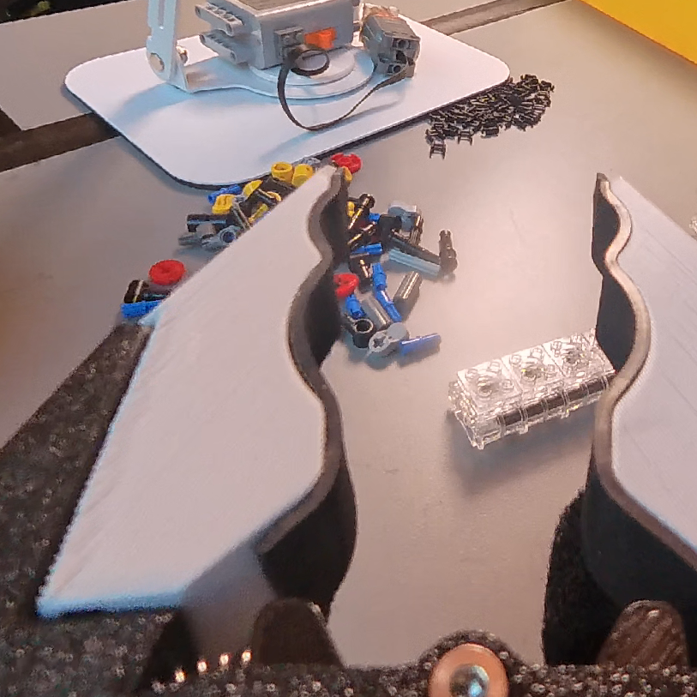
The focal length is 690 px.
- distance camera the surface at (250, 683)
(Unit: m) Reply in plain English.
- The estimated depth of the surface at (250, 683) from the camera is 0.059 meters.
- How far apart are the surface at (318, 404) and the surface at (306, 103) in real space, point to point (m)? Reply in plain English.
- Measured in 3D, the distance from the surface at (318, 404) to the surface at (306, 103) is 0.333 meters.
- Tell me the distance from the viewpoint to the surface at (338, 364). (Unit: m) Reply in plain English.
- The image puts the surface at (338, 364) at a depth of 0.255 meters.
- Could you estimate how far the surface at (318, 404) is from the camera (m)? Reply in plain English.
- Looking through the camera, the surface at (318, 404) is about 0.085 meters away.
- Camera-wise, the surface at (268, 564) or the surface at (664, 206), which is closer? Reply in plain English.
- In the depth comparison of the surface at (268, 564) and the surface at (664, 206), the closer one is the surface at (268, 564).
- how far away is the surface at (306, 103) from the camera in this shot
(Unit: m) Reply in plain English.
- Along the camera's viewing axis, the surface at (306, 103) is 0.383 meters out.
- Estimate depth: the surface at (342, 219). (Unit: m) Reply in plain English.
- The distance between the lens and the surface at (342, 219) is 0.130 meters.
